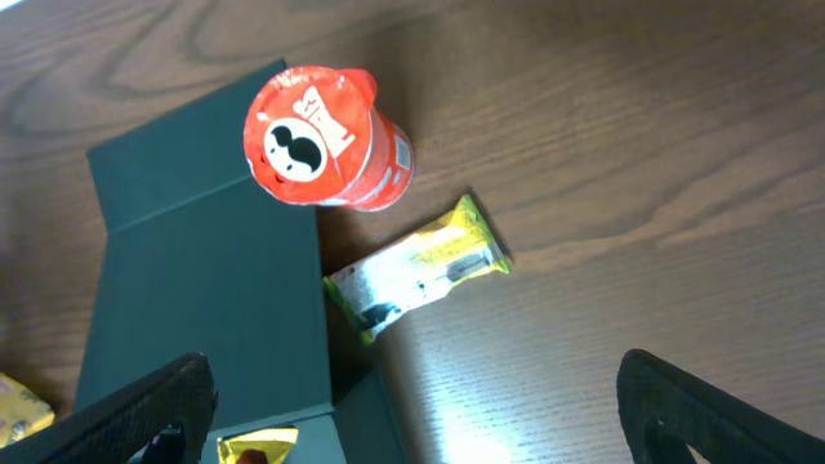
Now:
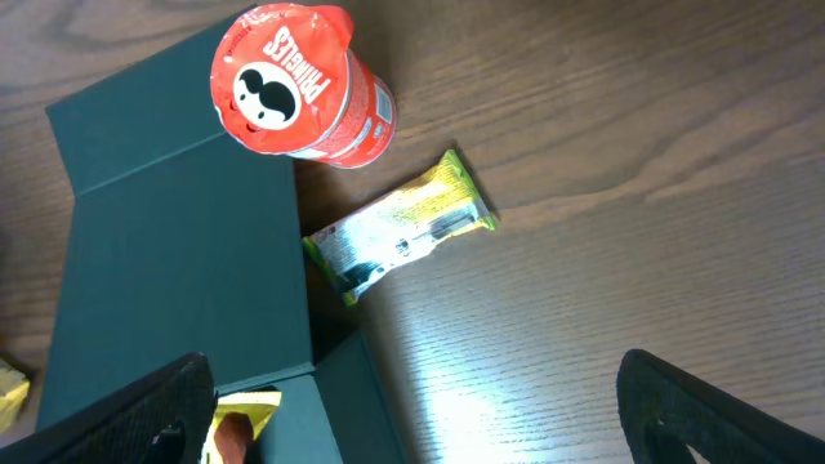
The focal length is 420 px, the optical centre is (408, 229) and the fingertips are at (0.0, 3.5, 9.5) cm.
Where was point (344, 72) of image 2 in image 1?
[368, 129]
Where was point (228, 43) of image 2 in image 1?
[261, 101]
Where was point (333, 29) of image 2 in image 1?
[358, 90]
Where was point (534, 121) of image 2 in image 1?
[546, 168]
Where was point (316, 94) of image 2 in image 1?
[341, 149]
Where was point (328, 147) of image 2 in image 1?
[350, 196]
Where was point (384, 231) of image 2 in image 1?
[402, 273]
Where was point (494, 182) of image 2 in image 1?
[508, 226]
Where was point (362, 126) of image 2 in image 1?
[383, 176]
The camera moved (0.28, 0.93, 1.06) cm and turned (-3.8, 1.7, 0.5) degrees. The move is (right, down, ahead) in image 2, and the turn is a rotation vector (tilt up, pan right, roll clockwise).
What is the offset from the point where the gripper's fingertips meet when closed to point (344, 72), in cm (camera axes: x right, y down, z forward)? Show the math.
Same point in image 1: (368, 129)
Lens distortion: small
Corrected for the turn = (368, 129) rotated by (3.8, -1.7, -0.5) degrees = (354, 99)
Shift in y = 99 − 72 = 27 px
Pixels from centre = 99 − 229 = -130 px
Depth = (focal length × move down − pixels from centre × move ahead) / shift = (420 × 0.93 − (-130) × 1.06) / 27 = (390.6 − (-137.8)) / 27 = 528.4 / 27 = 19.6 cm
Right of the camera = (x − centre x) × depth / focal length = (344 − 408) × 19.6 / 420 = -3.0 cm
Down from the camera = (y − centre y) × depth / focal length = (72 − 229) × 19.6 / 420 = -7.3 cm
Offset = (right, down, depth) − fingertips = (-3.0, -7.3, 19.6) − (0.0, 3.5, 9.5) = (-3.0, -10.8, 10.1) cm
Between the fingers? no
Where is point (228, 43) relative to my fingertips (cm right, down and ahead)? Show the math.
Same point in image 1: (261, 101)
Lens distortion: small
Corrected for the turn = (261, 101) rotated by (3.8, -1.7, -0.5) degrees = (242, 70)
Shift in y = 70 − 43 = 27 px
Pixels from centre = 70 − 229 = -159 px
Depth = (focal length × move down − pixels from centre × move ahead) / shift = (420 × 0.93 − (-159) × 1.06) / 27 = (390.6 − (-168.54)) / 27 = 559.14 / 27 = 20.7 cm
Right of the camera = (x − centre x) × depth / focal length = (228 − 408) × 20.7 / 420 = -8.9 cm
Down from the camera = (y − centre y) × depth / focal length = (43 − 229) × 20.7 / 420 = -9.2 cm
Offset = (right, down, depth) − fingertips = (-8.9, -9.2, 20.7) − (0.0, 3.5, 9.5) = (-8.9, -12.7, 11.2) cm
Between the fingers? no
